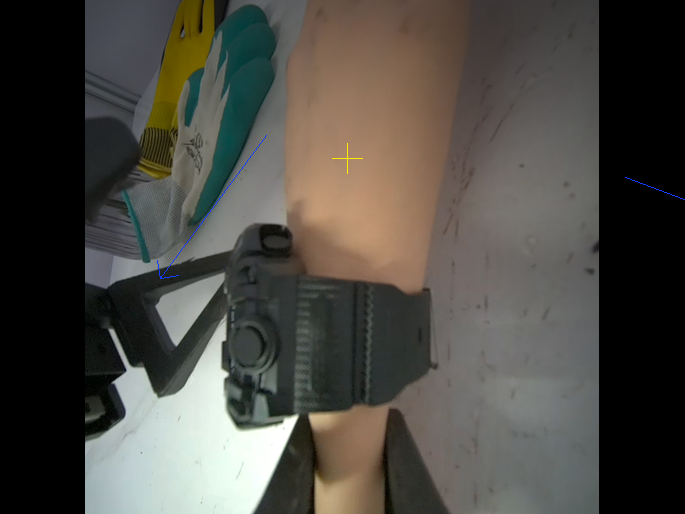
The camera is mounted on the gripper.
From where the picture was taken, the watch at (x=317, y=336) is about 7 cm away.
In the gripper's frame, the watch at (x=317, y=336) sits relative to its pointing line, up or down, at 4 cm up.
